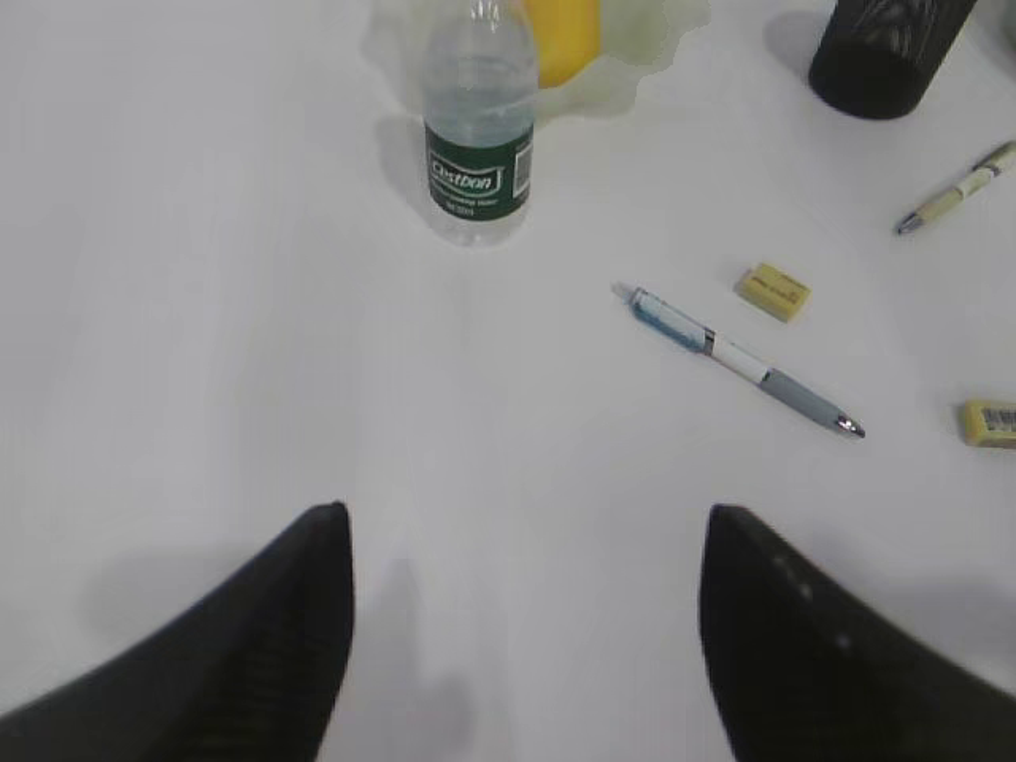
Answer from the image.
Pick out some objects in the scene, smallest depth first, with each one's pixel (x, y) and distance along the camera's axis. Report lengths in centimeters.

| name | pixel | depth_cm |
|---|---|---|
| clear plastic water bottle | [480, 72] | 36.8 |
| yellow plastic object | [988, 424] | 38.9 |
| white and gray pen | [645, 305] | 42.7 |
| small yellow block | [775, 292] | 43.1 |
| yellow plastic object | [565, 32] | 49.6 |
| beige pen | [1004, 159] | 49.7 |
| black cup | [875, 59] | 50.6 |

